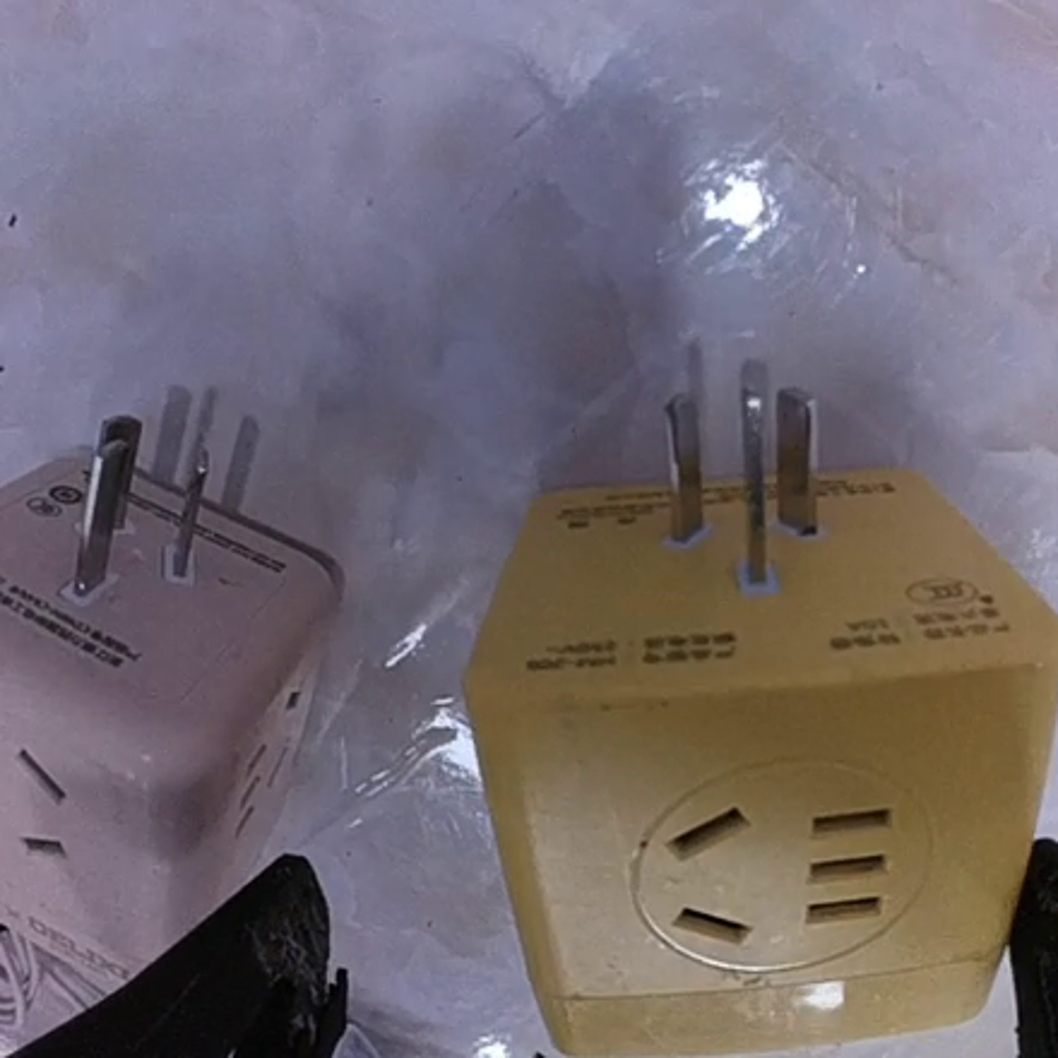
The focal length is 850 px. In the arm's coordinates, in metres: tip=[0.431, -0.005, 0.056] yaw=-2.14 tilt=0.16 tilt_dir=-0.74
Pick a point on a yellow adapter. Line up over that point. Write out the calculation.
Yellow adapter: at (765, 746)
Spot straight below the gripper: (665, 902)
Gap right in the image ≈ 0.009 m
Gap up in the image ≈ 0.030 m
Image right, in the arm's axes = (cos(yaw), sin(yaw)) = (cos(-2.14), sin(-2.14)) = (-0.539, -0.842)
Image up, in the arm's axes = (-sin(yaw), cos(yaw)) = (0.842, -0.539)
Move = gap right · image right + gap up · image up = 0.009 · (-0.539, -0.842) + 0.030 · (0.842, -0.539) = (0.020, -0.024) m
Target = tip + move = (0.431, -0.005) + (0.020, -0.024) = (0.451, -0.029) m
Length of the move = √(0.020² + (-0.024)²) = 0.031 m
Lined up already (within 0.02 m)? 0.031 ≥ 0.02, so no
